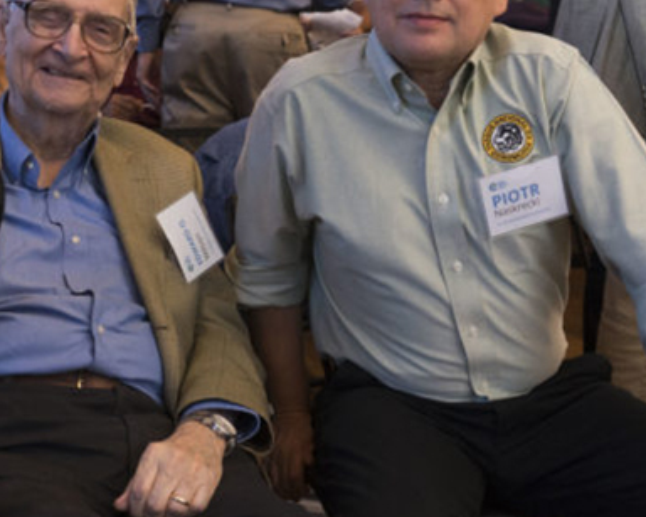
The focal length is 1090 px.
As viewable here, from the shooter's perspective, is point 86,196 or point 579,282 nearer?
point 86,196

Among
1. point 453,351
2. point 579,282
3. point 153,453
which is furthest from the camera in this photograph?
point 579,282

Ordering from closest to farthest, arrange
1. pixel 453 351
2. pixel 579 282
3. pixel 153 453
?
pixel 153 453
pixel 453 351
pixel 579 282

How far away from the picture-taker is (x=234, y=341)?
1.70 metres

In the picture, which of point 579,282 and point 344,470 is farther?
point 579,282

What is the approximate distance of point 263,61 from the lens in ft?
11.5

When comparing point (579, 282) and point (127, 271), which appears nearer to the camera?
point (127, 271)

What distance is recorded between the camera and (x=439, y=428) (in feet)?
5.50

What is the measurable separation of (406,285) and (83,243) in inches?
19.4

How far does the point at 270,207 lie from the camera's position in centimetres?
175

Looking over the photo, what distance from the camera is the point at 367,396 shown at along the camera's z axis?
1694 mm

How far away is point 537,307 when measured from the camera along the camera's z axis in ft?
5.63

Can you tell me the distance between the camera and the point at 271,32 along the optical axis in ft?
11.5

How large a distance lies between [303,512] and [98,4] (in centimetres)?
83

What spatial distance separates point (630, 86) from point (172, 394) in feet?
4.21

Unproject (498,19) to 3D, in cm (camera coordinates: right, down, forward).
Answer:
(56, -76, 349)

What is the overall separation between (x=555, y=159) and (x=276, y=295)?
1.63 feet

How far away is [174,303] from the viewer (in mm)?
1662

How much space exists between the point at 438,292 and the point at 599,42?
0.96 meters

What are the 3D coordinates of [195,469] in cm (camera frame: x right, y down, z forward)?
(-17, 27, 144)

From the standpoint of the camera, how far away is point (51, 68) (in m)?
1.66

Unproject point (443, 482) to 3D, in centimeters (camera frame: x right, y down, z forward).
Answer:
(17, 32, 158)

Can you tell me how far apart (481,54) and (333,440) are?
2.10 ft
